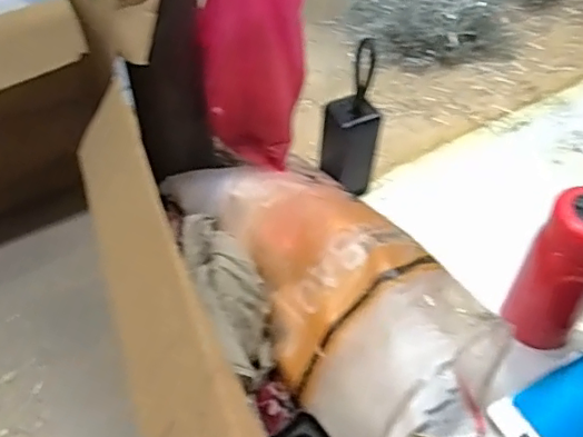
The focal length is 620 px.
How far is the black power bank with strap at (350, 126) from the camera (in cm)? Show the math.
Edges: (370, 37), (345, 190)
True size: about 18.1 cm
Apparent size = sqrt((370 - 345)^2 + (190 - 37)^2) = 155 px
Distance = focal length * true size / apparent size = 620 * 18.1 / 155 = 72.4 cm
